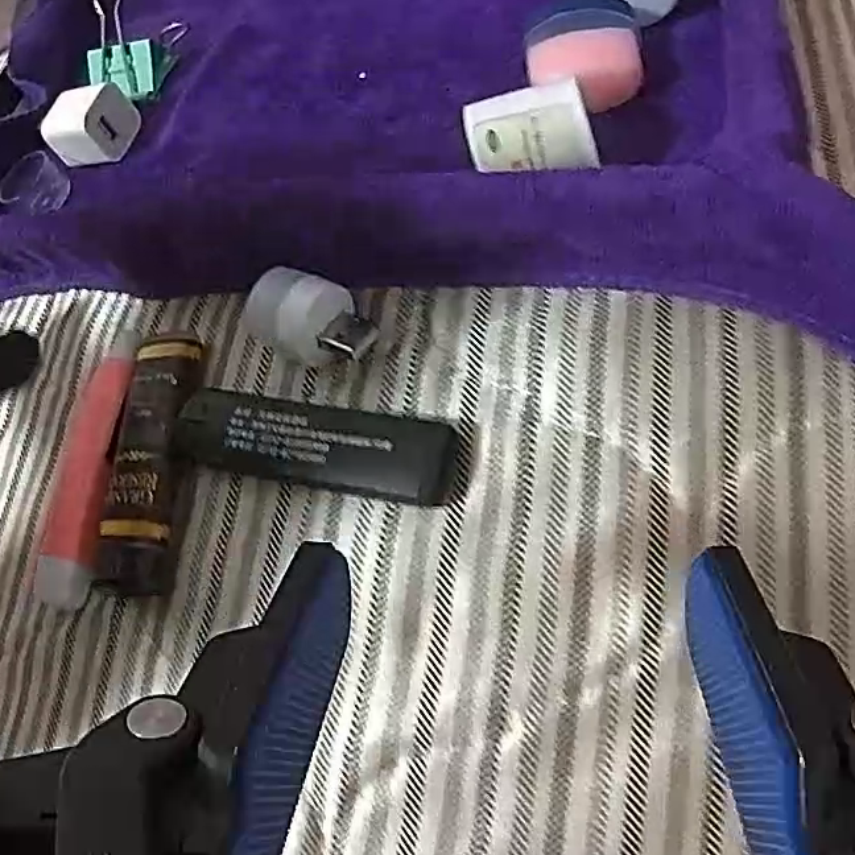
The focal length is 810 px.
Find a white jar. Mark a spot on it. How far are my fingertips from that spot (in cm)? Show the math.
Where the fingertips would meet: pixel (525, 582), depth ≈ 12.9 cm
White jar: pixel (529, 128), depth ≈ 20.3 cm
Forward = object depth - fingertip depth = 20.3 - 12.9 = 7.4 cm
Right of the fingertips ≈ 0.2 cm
Down from the fingertips ≈ -9.6 cm
Straight-line distance = √(forward² + right² + down²) = √(7.4² + 0.2² + (-9.6)²) = 12.1 cm
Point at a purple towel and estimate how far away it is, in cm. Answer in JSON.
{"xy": [397, 78], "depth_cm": 26.7}
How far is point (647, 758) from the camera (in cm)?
15.2
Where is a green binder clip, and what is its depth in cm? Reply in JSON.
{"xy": [129, 61], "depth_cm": 29.8}
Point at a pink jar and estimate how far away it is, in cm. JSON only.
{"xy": [583, 50], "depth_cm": 22.5}
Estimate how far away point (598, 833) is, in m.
0.146
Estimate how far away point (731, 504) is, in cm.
17.4
